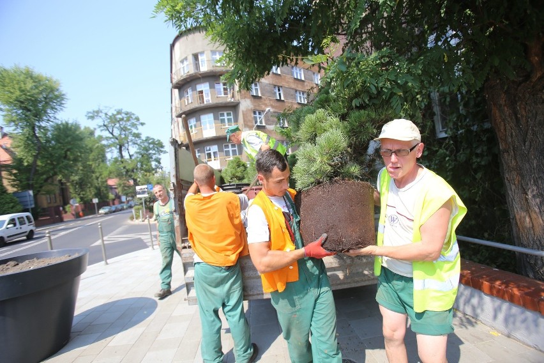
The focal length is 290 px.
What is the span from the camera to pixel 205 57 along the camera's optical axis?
27.2 metres

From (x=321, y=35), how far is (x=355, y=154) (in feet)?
4.77

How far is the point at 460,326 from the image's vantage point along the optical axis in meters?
2.92

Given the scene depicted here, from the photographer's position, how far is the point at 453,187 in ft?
15.1

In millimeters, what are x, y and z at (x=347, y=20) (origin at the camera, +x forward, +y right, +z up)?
(3039, 806, 1711)

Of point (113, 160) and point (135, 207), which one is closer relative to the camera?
point (135, 207)

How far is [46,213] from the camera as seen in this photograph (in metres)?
33.9

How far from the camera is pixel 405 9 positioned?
9.05 feet

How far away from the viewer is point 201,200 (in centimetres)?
271

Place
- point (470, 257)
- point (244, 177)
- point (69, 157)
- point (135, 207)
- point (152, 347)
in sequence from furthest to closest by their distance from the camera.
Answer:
point (69, 157)
point (135, 207)
point (244, 177)
point (470, 257)
point (152, 347)

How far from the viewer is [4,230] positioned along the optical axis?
17047 mm

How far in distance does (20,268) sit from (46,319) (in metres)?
0.68

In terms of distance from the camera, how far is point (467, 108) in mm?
4207

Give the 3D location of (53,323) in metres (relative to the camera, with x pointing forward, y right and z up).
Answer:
(3.26, -2.49, -1.62)

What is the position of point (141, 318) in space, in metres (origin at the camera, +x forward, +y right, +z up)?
(4.14, -1.90, -1.99)

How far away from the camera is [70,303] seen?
3.51m

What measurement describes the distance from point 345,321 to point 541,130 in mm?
2768

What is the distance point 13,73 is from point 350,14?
4152 centimetres

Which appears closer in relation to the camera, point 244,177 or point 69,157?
point 244,177

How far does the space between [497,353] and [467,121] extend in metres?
3.12

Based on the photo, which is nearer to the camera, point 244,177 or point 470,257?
point 470,257

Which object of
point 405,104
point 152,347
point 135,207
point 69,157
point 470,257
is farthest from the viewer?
point 69,157

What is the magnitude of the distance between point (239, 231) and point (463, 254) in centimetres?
355
